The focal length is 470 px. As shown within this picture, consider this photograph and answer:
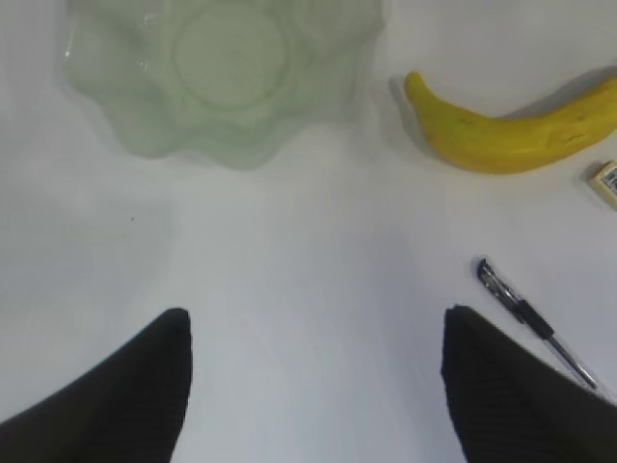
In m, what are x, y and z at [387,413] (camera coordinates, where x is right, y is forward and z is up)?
(0.054, 0.331, -0.137)

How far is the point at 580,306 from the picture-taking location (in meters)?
0.343

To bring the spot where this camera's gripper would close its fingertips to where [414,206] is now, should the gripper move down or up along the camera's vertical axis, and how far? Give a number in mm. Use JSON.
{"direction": "up", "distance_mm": 42}

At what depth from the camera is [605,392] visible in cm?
33.2

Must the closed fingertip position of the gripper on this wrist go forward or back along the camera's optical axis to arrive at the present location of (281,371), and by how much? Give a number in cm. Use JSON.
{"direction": "forward", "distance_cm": 21.7}

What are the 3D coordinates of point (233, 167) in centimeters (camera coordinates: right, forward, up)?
(-5.8, 36.3, 3.7)

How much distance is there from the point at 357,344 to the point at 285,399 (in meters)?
0.063

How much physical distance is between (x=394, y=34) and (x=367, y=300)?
21.1 cm

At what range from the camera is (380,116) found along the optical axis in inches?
14.53

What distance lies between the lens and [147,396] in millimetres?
91

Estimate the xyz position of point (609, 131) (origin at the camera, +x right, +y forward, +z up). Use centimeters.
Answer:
(21.1, 33.6, 5.9)

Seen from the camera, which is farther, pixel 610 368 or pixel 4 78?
pixel 4 78

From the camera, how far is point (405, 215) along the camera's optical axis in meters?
0.355

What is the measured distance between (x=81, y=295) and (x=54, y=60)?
0.187m

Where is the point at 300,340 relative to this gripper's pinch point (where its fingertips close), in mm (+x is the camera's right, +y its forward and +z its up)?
(-9, 221, -54)

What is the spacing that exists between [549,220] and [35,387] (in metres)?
0.390

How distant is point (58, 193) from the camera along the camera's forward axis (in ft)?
1.186

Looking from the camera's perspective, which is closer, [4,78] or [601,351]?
[601,351]

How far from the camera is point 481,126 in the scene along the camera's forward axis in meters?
0.333

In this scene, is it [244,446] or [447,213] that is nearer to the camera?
[244,446]

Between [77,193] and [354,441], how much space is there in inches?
10.65

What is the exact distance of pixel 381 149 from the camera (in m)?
0.365

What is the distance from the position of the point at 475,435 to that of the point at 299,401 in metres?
0.251

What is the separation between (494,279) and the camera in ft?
1.116

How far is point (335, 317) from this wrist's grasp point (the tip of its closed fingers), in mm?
227
